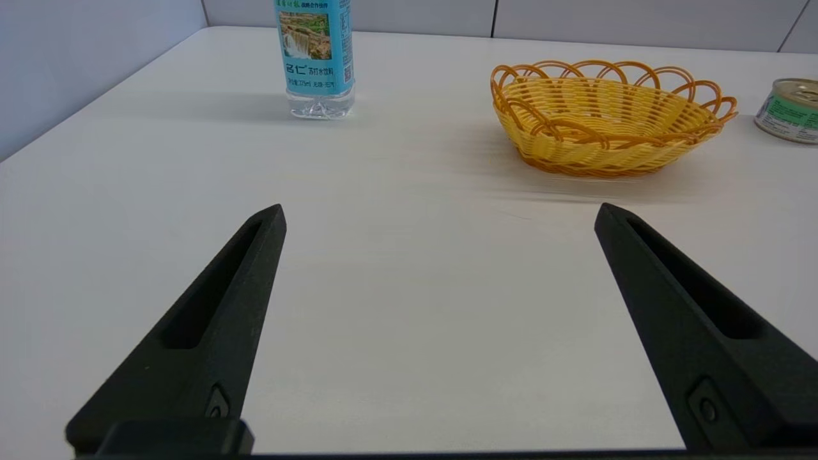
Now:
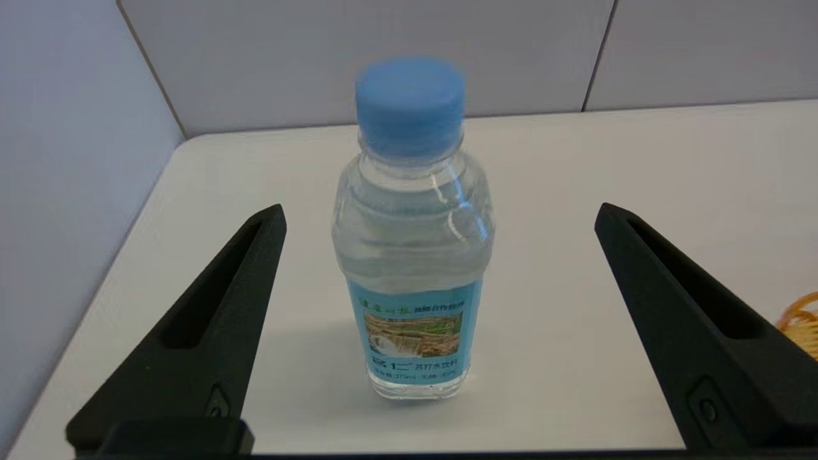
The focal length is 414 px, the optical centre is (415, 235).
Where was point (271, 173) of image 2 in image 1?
[262, 43]
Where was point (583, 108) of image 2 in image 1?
[491, 36]
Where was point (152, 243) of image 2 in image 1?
[174, 61]
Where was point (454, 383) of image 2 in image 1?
[335, 100]
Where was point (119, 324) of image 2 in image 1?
[146, 84]
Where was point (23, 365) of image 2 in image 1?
[90, 79]
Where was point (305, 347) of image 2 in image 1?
[257, 99]
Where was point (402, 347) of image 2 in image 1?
[299, 45]
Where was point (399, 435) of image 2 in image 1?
[299, 127]
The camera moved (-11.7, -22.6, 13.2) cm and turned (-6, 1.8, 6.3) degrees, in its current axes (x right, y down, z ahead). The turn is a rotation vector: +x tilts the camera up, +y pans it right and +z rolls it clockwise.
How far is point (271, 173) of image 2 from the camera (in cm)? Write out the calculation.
In image 1: (262, 43)
Lens distortion: small
Without the rotation = (262, 43) rotated by (6, -1.8, -6.3) degrees = (214, 5)
Parallax in y = 5 - 173 = -168 px
Pixels from centre = 5 - 235 = -230 px
Depth = (focal length * move down - pixels from centre * move ahead) / parallax = (414 * (-22.6) - (-230) * 13.2) / (-168) = (-9356.4 - (-3036)) / (-168) = -6320.4 / (-168) = 37.6 cm
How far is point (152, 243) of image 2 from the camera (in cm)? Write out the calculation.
In image 1: (174, 61)
Lens distortion: small
Without the rotation = (174, 61) rotated by (6, -1.8, -6.3) degrees = (122, 34)
Parallax in y = 34 - 243 = -209 px
Pixels from centre = 34 - 235 = -201 px
Depth = (focal length * move down - pixels from centre * move ahead) / parallax = (414 * (-22.6) - (-201) * 13.2) / (-209) = (-9356.4 - (-2653.2)) / (-209) = -6703.2 / (-209) = 32.1 cm
